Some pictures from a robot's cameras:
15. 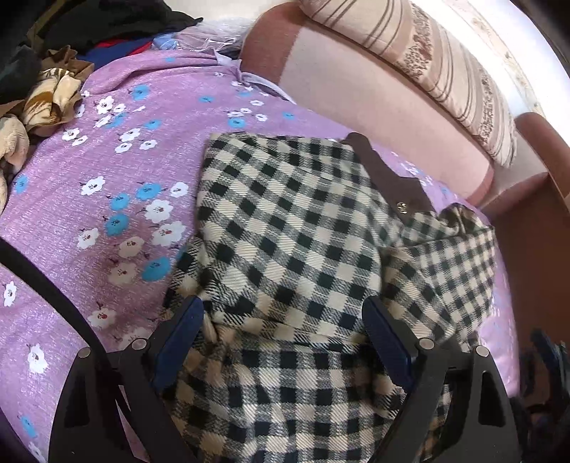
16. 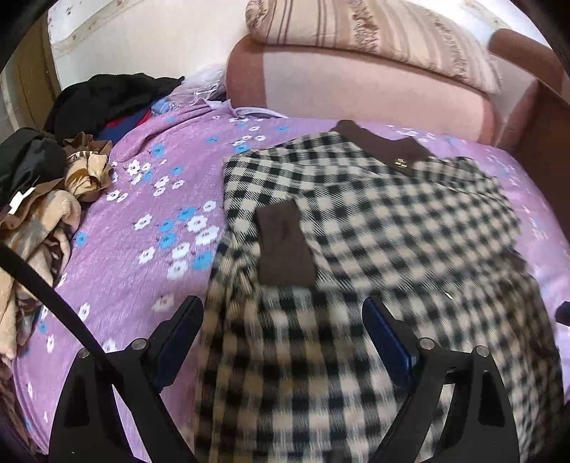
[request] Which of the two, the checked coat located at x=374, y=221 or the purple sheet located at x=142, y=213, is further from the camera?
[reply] The purple sheet.
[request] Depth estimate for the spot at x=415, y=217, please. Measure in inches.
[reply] 8.6 inches.
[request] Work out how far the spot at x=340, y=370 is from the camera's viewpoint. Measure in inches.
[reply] 5.5 inches.
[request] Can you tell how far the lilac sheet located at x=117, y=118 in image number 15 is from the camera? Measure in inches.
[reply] 7.6 inches.
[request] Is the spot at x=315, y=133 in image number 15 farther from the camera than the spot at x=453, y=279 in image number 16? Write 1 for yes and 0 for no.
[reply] 1
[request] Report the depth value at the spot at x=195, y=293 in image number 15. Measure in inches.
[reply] 5.4 inches.
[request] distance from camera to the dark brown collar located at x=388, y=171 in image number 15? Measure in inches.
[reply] 11.5 inches.
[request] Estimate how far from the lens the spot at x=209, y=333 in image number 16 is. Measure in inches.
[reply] 6.1 inches.
